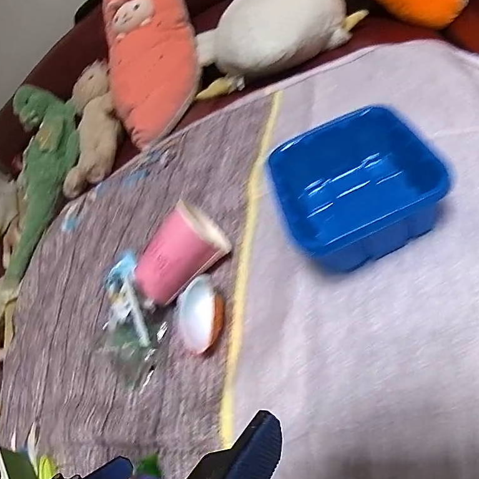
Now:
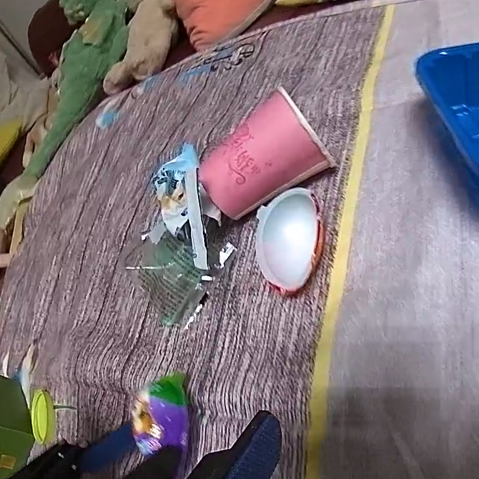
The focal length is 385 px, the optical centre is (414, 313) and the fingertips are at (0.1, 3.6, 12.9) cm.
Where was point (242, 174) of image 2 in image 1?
[162, 271]
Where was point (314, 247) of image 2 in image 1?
[214, 319]
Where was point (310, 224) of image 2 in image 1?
[210, 302]
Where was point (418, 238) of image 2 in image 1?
[284, 299]
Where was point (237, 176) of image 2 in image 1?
[159, 273]
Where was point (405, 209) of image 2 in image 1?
[277, 278]
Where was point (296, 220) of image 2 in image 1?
[202, 300]
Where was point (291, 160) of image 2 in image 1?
[196, 254]
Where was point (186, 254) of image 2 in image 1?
[133, 336]
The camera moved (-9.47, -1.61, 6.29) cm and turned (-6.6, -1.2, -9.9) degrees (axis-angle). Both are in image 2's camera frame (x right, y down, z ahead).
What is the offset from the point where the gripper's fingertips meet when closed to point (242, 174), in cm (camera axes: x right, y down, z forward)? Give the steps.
Match in image 1: (162, 271)
Lens distortion: too large to triangulate
Estimated depth ≈ 22.7 cm
Right of the camera ≈ -11.5 cm
Down from the camera ≈ -9.3 cm
Offset = (right, down, depth) − fingertips = (-11.5, -9.3, 22.7) − (0.1, 3.6, 12.9) = (-11.6, -12.9, 9.8) cm
Between the fingers? no
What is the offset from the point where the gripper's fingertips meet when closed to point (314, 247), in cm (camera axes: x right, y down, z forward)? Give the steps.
Match in image 1: (214, 319)
Lens distortion: too large to triangulate
Estimated depth ≈ 22.1 cm
Right of the camera ≈ -5.9 cm
Down from the camera ≈ -3.9 cm
Offset = (right, down, depth) − fingertips = (-5.9, -3.9, 22.1) − (0.1, 3.6, 12.9) = (-6.0, -7.5, 9.2) cm
Between the fingers? no
